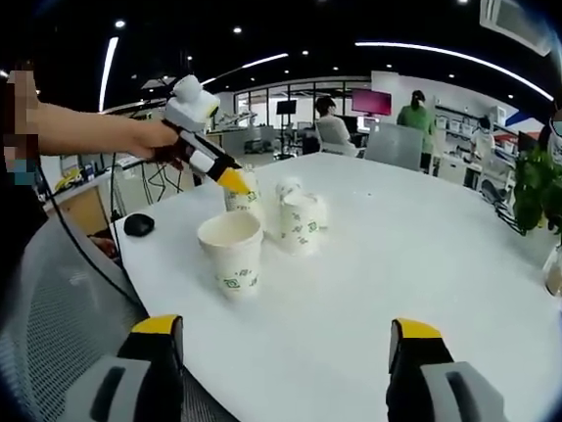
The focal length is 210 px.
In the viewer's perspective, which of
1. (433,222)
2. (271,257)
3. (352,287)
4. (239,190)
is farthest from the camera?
(433,222)

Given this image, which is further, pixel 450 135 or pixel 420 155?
pixel 450 135

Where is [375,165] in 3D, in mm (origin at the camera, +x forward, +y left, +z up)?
(1000, -499, 244)

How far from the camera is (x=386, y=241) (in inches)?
14.17

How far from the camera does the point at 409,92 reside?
3655 mm

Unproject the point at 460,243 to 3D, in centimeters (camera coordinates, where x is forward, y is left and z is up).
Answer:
(33.1, -40.4, -6.7)

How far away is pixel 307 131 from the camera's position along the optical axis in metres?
4.71

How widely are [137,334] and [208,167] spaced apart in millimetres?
234

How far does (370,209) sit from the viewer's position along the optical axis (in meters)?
0.49

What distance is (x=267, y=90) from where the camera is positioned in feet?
16.84

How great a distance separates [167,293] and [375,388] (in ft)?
0.94

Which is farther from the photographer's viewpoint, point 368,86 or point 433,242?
point 368,86

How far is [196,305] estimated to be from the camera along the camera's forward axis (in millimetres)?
233

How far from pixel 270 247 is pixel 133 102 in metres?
6.73

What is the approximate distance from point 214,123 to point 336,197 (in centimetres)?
531.7

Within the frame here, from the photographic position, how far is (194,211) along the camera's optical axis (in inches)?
19.84

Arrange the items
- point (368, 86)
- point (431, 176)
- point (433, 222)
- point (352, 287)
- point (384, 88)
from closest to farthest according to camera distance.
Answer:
point (352, 287)
point (433, 222)
point (431, 176)
point (384, 88)
point (368, 86)

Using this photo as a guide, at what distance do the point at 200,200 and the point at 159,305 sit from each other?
394 mm

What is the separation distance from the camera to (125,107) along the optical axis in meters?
4.21

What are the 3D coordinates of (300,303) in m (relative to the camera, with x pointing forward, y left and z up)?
(0.241, -0.024, -0.115)

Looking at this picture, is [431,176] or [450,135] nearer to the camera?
[431,176]

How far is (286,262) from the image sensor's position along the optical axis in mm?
316

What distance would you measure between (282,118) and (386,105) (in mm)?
2881
